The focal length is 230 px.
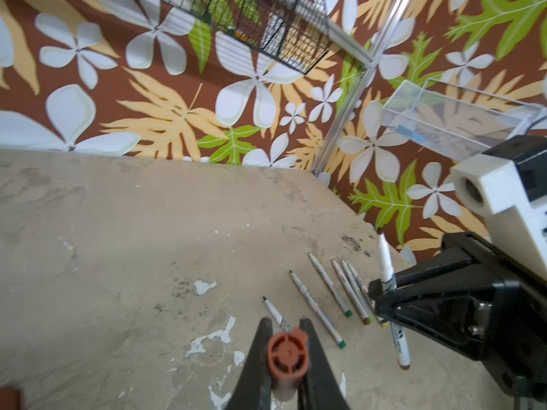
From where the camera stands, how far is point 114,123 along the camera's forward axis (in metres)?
0.476

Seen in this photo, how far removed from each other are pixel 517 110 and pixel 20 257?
2.900 feet

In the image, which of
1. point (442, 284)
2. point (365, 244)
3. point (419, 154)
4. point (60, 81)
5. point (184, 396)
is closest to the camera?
point (442, 284)

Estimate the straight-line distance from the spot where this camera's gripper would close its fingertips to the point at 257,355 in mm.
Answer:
24

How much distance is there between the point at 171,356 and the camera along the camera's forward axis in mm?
248

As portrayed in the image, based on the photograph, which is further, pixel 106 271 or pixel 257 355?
pixel 106 271

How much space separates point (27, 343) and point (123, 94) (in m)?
0.400

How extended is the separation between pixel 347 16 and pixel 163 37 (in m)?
0.472

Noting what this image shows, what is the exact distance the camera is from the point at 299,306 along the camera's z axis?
0.360m

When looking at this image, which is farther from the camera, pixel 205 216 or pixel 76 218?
pixel 205 216

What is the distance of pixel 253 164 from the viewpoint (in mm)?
740

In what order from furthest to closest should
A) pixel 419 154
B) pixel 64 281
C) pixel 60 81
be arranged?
pixel 419 154 > pixel 60 81 > pixel 64 281

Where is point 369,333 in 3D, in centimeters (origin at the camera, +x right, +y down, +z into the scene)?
(15.8, 19.6, 37.1)

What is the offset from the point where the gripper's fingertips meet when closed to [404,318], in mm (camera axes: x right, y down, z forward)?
(97, 32, 79)

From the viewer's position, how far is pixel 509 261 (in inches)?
6.21

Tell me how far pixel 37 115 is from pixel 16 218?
8.24 inches

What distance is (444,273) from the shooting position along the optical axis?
17.2cm

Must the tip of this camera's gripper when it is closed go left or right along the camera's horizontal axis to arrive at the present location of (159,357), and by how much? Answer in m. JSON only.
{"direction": "left", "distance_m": 0.120}

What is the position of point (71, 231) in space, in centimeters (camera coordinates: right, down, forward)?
(-26.2, 3.2, 31.4)

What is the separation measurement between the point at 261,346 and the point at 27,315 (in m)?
0.283

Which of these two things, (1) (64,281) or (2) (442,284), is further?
(1) (64,281)

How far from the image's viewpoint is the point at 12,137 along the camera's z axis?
1.342 ft

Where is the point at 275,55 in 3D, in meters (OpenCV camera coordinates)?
(0.006, -0.324, 0.528)

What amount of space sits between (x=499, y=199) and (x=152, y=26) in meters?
0.538

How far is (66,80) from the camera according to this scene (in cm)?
40.2

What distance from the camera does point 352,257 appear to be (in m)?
0.523

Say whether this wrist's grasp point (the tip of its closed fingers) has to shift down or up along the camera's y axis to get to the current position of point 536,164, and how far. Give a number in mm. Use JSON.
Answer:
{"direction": "up", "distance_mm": 71}
